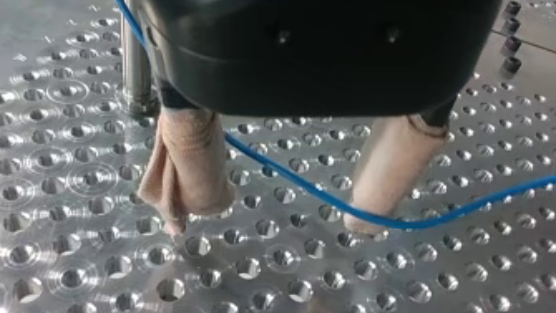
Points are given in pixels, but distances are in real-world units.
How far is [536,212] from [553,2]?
0.263m

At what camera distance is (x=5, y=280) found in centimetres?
16.0

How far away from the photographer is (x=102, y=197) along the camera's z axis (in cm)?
19.1

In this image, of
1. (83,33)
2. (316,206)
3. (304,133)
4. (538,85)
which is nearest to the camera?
(316,206)

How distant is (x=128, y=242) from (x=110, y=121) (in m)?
0.067

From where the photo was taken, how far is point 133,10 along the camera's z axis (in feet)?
0.632

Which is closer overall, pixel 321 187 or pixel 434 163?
pixel 321 187

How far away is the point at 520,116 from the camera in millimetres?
286

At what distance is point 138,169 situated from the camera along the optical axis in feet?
0.673

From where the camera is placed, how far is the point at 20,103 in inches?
8.65

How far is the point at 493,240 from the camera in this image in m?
0.213

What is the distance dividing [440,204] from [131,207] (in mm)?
131

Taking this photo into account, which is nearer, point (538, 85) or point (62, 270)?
point (62, 270)

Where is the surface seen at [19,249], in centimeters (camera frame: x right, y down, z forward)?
(-8.8, 3.2, 16.9)

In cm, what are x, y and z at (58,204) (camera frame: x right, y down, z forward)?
(-8.1, 1.8, 18.5)

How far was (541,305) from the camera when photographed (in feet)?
0.633

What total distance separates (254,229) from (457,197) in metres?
0.096

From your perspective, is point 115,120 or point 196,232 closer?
point 196,232

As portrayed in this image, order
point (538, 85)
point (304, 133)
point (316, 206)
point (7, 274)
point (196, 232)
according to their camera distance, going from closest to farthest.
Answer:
point (7, 274), point (196, 232), point (316, 206), point (304, 133), point (538, 85)

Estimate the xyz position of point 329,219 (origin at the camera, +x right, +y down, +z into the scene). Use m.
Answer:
(0.021, 0.026, 0.205)

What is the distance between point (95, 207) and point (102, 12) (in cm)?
14.3

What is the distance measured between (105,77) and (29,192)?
0.078 meters

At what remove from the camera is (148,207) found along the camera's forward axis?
19.2cm
